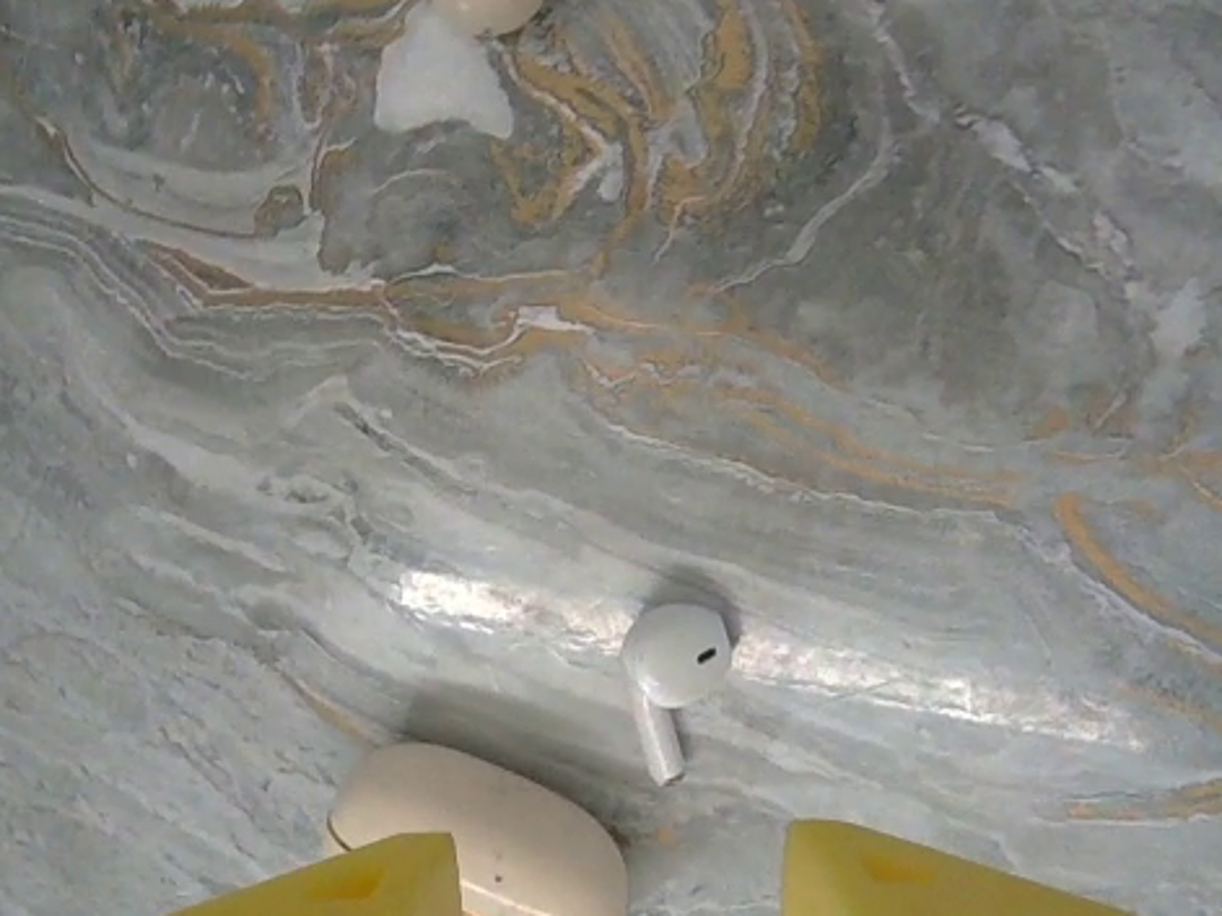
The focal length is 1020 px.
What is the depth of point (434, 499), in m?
0.167
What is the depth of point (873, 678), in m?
0.155
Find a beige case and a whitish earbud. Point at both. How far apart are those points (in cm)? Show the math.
Beige case: at (546, 891), depth ~ 16.1 cm
Whitish earbud: at (678, 652), depth ~ 16.0 cm
Gap across the image ~ 4.4 cm
Depth gap = 16.1 - 16.0 = 0.1 cm
Total distance = sqrt(gap across the image**2 + depth gap**2) = sqrt(4.4**2 + 0.1**2) = 4.4 cm
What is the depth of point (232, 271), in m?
0.163
